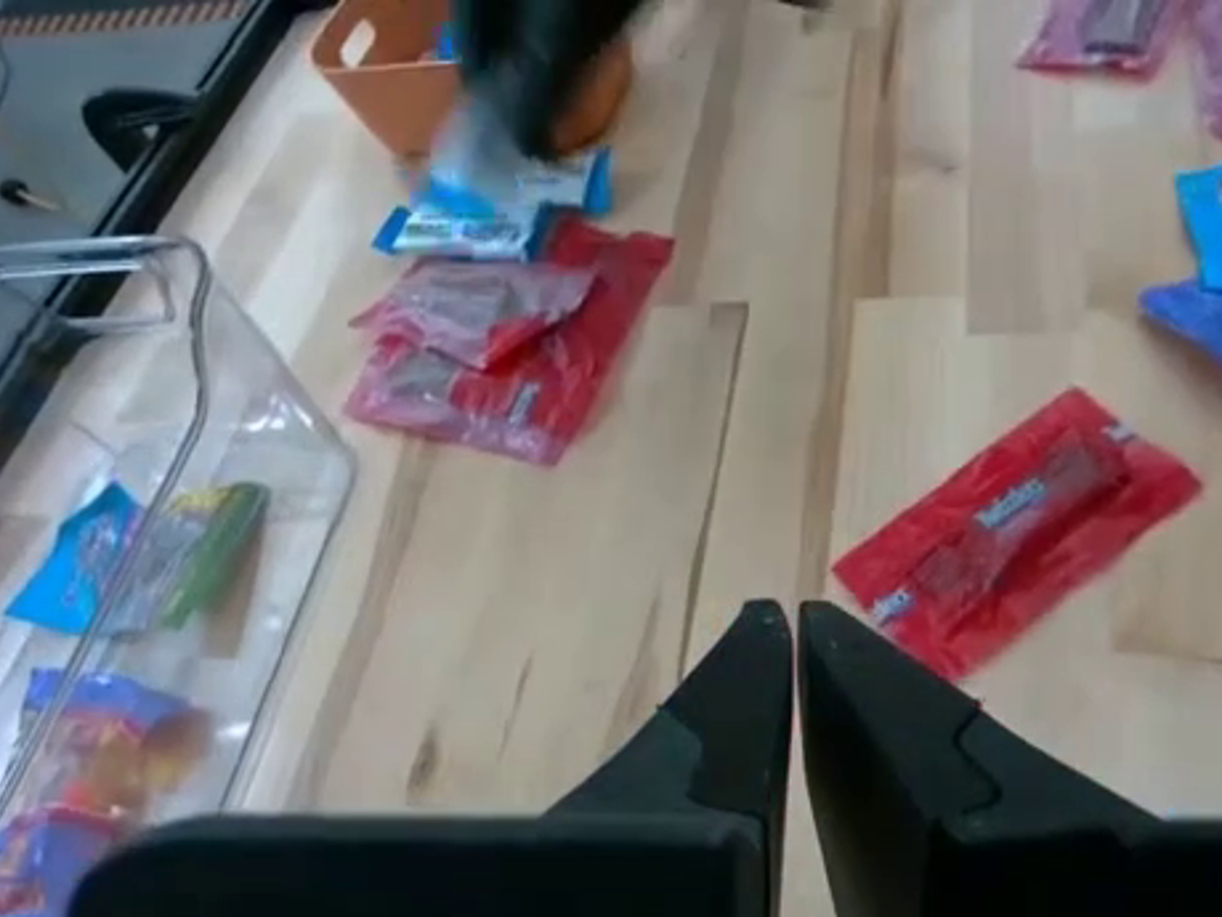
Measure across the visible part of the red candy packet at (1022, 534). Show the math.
Actual size ≈ 5.3 cm
Edges: (967, 463), (1066, 591)
Size in pixels = sqrt((1066 - 967)^2 + (591 - 463)^2) = 162 px
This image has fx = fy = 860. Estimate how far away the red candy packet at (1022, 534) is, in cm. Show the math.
Distance = focal length * actual size / size in pixels = 860 * 5.3 / 162 = 28.1 cm
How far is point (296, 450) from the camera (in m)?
0.37
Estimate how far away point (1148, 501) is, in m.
0.28
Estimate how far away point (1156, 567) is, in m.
0.27
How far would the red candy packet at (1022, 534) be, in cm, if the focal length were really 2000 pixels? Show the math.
Distance = focal length * actual size / size in pixels = 2000 * 5.3 / 162 = 65.4 cm
